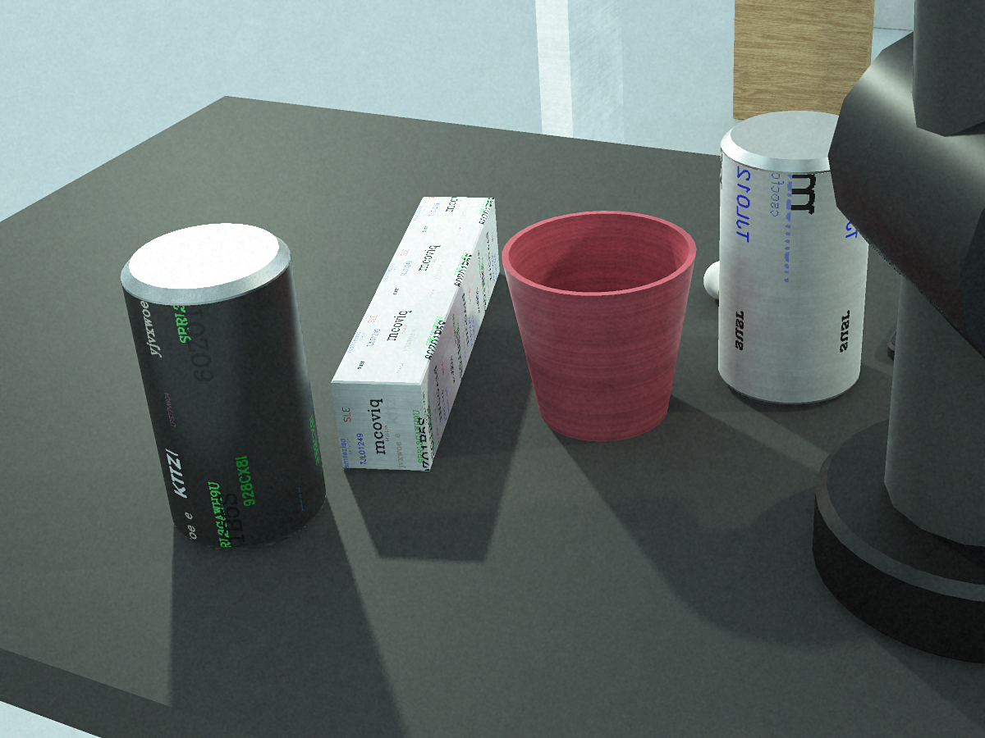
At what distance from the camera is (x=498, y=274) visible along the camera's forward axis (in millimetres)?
814

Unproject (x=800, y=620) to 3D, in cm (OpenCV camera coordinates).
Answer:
(11.5, 9.4, 54.7)

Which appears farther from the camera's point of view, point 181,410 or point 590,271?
point 590,271

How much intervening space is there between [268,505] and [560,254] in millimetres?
186

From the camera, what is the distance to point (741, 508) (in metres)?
0.610

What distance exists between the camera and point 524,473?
0.643 metres

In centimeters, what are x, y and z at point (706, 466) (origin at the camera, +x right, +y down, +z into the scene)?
(9.3, 4.2, 63.9)

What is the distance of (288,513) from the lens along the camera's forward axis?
60.3 centimetres

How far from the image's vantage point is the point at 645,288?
612mm

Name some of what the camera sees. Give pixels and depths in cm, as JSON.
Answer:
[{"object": "cup", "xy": [601, 336], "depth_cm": 62.3}]

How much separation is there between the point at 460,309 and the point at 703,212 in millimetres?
220

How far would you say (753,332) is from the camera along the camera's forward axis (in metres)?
0.660

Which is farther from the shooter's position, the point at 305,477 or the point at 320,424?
the point at 320,424

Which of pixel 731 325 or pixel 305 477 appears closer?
pixel 305 477

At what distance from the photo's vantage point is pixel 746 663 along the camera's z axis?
529mm

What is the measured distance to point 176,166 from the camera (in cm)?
98.6

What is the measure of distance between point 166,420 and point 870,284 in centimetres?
38.7

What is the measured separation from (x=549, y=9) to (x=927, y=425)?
1.323 m
